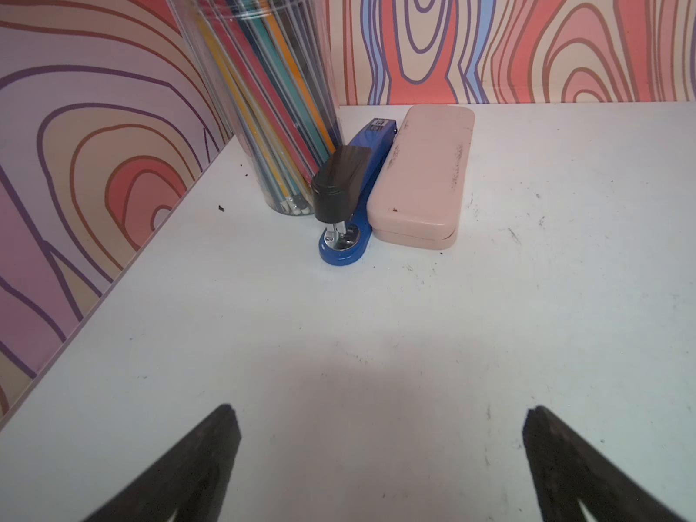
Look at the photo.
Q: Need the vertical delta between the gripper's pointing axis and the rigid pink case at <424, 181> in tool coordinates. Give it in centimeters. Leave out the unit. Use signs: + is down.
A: -3.4
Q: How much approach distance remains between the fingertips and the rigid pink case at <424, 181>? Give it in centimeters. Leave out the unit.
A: 16.5
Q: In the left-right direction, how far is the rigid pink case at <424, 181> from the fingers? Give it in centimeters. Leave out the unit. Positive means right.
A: +3.6
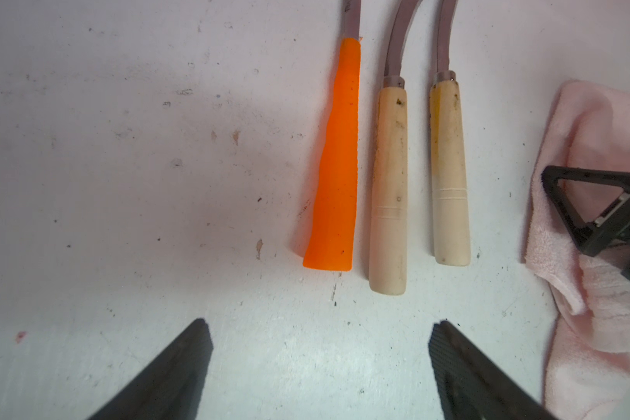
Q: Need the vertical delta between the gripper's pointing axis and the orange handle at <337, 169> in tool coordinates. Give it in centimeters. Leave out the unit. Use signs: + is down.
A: -2.5
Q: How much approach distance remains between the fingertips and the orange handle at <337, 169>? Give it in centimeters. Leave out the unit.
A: 8.6
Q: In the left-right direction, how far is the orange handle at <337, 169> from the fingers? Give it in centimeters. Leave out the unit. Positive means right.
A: +1.2
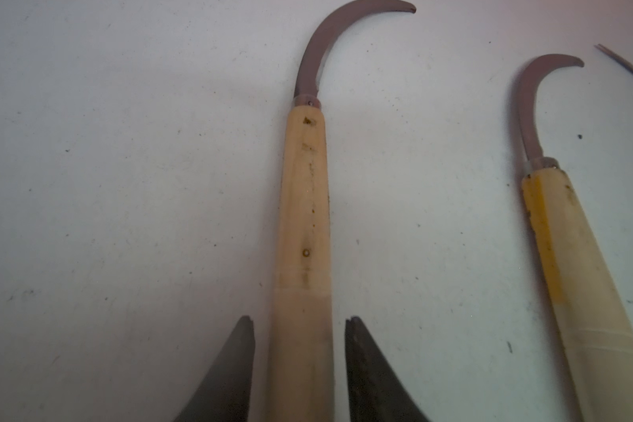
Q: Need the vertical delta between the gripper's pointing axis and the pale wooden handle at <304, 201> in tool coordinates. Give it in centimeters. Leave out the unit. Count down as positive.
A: -3.0
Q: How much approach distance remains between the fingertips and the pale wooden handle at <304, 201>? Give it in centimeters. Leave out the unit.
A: 3.3
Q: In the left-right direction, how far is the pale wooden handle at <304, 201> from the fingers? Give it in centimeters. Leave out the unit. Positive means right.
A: +0.3
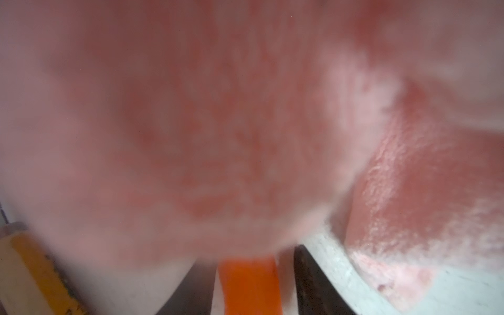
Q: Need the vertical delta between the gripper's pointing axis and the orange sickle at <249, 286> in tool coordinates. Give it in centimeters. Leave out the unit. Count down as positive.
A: +0.2
